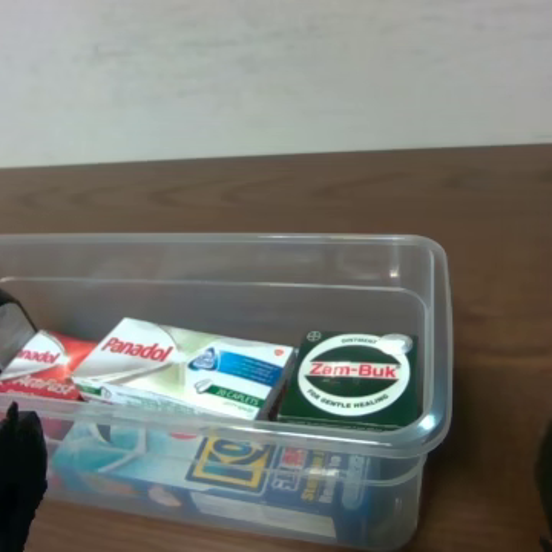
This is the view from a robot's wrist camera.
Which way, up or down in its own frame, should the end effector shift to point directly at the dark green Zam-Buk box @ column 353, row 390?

down

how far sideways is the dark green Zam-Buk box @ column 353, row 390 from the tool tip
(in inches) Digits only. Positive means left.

-1.2

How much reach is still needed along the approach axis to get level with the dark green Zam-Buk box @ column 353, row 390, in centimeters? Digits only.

12.4

